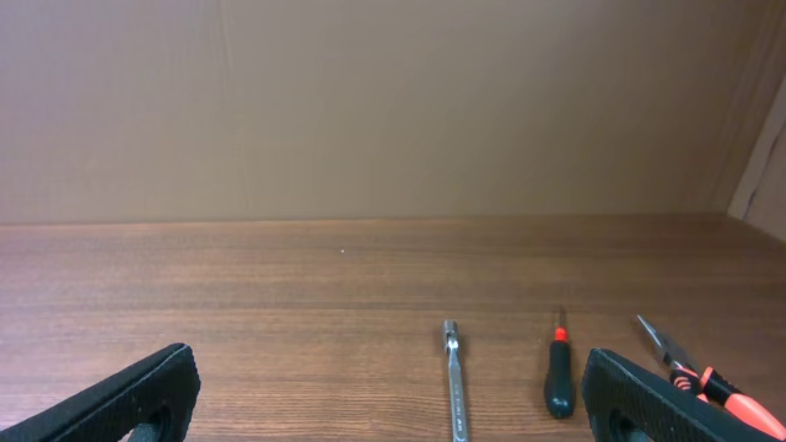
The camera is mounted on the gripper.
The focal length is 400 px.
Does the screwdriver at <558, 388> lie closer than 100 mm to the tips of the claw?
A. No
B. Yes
A
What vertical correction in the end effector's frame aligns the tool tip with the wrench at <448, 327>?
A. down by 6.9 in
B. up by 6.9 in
A
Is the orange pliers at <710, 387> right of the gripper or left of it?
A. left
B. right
B
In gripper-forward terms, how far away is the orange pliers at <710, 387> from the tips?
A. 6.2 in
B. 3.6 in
A
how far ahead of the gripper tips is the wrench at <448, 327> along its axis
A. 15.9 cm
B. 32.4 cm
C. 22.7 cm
C
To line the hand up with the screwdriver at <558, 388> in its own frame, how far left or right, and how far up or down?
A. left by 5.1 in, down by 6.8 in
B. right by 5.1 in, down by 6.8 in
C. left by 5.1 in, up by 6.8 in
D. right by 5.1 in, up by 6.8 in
B
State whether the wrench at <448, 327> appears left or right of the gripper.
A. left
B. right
B
